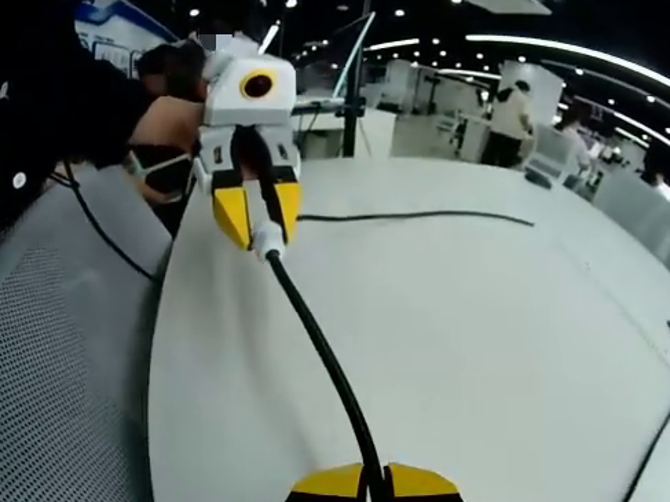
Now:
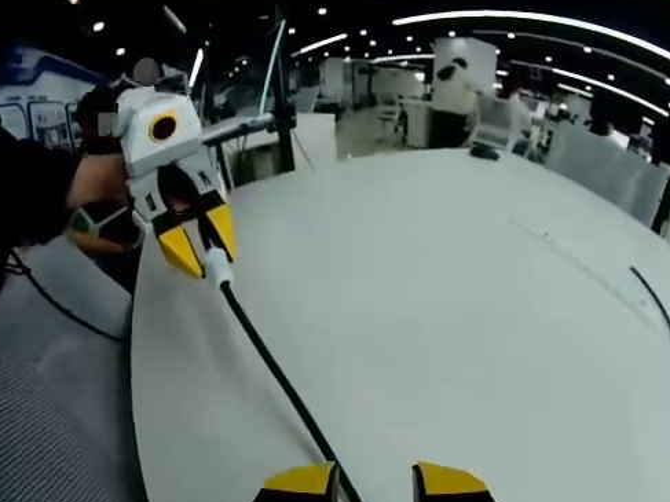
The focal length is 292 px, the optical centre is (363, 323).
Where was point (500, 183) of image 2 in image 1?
[550, 211]
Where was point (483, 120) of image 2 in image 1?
[539, 148]
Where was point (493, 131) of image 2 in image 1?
[546, 161]
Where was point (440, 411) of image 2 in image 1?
[476, 407]
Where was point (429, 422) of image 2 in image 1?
[465, 415]
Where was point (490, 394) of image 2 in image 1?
[522, 400]
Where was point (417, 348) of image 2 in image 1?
[461, 344]
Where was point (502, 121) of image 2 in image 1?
[558, 153]
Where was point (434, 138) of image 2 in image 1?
[485, 157]
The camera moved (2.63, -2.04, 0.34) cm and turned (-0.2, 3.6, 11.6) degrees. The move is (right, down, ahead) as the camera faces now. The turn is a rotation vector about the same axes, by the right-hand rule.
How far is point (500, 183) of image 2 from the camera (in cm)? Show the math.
In image 1: (550, 211)
Lens distortion: too large to triangulate
Estimated depth ≈ 58.0 cm
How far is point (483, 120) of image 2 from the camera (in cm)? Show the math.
In image 1: (539, 148)
Lens distortion: too large to triangulate
Estimated depth ≈ 221.0 cm
